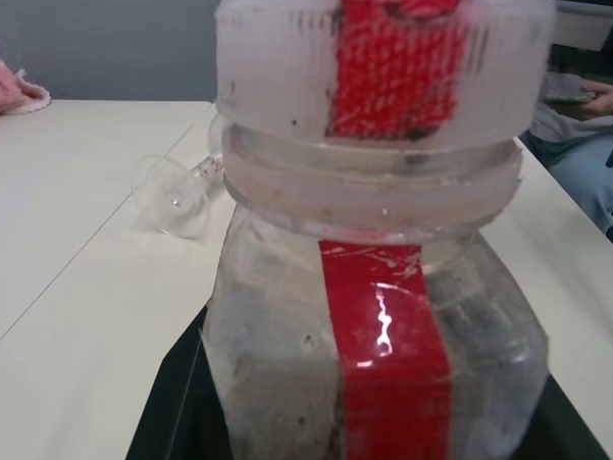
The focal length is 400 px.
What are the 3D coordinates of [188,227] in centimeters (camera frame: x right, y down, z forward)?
(-9.8, -0.1, 33.4)

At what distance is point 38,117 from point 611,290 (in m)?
0.725

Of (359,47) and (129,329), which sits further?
(129,329)

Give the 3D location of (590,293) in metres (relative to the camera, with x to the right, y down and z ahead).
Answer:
(0.195, 0.044, 0.275)

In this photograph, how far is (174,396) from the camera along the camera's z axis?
60 mm

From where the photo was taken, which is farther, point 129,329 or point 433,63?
point 129,329

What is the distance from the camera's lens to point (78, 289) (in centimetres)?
27.6

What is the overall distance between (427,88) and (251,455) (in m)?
0.062

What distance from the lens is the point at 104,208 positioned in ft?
1.195

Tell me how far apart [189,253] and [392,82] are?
269 millimetres

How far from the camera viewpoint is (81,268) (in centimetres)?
29.4

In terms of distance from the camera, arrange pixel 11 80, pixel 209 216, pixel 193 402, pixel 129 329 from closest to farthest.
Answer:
pixel 193 402 < pixel 129 329 < pixel 209 216 < pixel 11 80

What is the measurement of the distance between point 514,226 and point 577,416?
12.05 inches

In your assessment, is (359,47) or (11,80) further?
(11,80)

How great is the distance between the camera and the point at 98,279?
284 millimetres

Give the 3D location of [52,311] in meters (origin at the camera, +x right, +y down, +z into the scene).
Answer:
(-0.167, 0.054, 0.259)

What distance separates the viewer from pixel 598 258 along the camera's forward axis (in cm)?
30.7

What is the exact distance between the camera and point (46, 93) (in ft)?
2.138

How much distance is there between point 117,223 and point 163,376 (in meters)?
0.312

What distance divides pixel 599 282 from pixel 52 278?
15.45 inches

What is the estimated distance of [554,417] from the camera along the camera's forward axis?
0.206 feet

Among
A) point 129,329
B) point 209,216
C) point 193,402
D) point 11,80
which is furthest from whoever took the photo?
point 11,80

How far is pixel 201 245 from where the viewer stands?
12.36 inches
